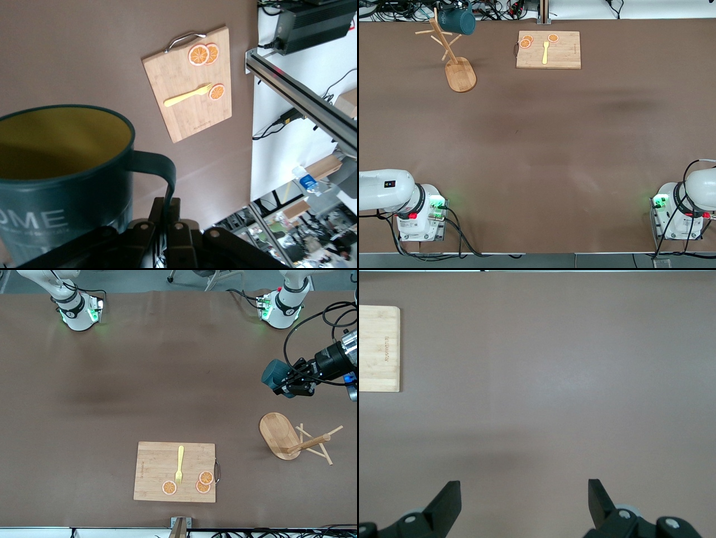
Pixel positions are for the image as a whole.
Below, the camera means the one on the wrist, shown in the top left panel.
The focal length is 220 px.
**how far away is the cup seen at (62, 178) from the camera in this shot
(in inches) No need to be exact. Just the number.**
4

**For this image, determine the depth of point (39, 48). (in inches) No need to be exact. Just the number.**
17

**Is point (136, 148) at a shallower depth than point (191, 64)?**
no

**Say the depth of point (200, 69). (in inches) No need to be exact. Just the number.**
24

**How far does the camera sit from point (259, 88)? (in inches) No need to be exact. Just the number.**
31

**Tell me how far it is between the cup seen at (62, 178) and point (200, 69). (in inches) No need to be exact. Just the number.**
22

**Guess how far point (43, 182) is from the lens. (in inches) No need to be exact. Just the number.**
3

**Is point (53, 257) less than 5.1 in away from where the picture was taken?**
yes

